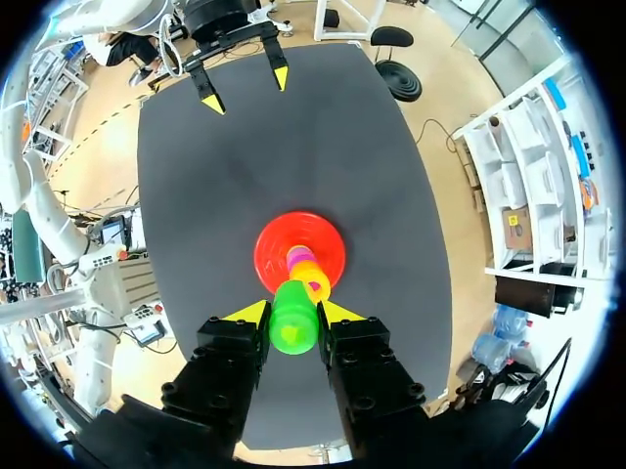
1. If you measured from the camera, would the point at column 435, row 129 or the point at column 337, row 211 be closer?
the point at column 337, row 211
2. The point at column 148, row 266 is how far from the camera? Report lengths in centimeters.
58.3 cm
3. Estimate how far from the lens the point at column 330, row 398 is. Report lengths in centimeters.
37.1 cm
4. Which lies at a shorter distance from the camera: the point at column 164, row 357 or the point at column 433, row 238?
the point at column 433, row 238
